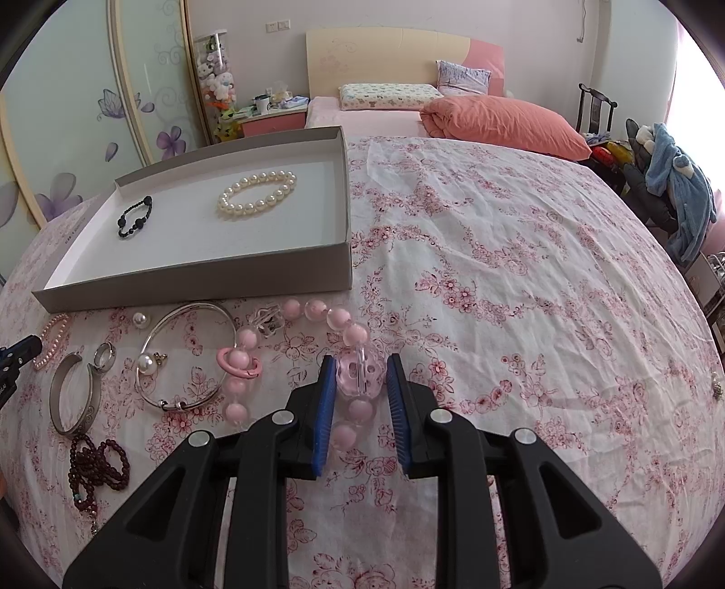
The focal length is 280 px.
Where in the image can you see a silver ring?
[104, 356]

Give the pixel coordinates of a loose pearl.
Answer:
(142,321)

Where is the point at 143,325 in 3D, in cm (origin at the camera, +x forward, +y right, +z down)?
(13.9, -14.0, 2.0)

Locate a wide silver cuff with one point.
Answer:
(73, 401)

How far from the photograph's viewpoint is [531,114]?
813 millimetres

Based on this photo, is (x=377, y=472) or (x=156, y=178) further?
(x=156, y=178)

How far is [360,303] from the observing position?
0.503 ft

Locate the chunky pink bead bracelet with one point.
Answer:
(358, 374)

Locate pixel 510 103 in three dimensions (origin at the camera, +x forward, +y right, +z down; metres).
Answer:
(0.853, 0.628, -0.804)

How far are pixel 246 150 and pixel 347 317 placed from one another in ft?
0.813

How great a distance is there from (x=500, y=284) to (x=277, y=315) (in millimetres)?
135

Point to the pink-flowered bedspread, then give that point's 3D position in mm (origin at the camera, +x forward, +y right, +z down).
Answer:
(499, 254), at (178, 96, -28)

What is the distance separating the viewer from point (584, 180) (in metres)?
0.289

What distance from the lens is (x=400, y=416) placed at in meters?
0.084

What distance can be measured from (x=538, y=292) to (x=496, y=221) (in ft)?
0.243

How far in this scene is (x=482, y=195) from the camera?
0.228 m

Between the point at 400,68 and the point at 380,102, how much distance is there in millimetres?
521

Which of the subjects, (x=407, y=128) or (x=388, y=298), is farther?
(x=407, y=128)

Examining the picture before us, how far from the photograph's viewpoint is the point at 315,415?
79 millimetres

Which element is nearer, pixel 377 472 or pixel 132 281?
pixel 377 472

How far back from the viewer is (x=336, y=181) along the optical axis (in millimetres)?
234

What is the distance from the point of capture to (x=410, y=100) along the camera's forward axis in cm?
134.9
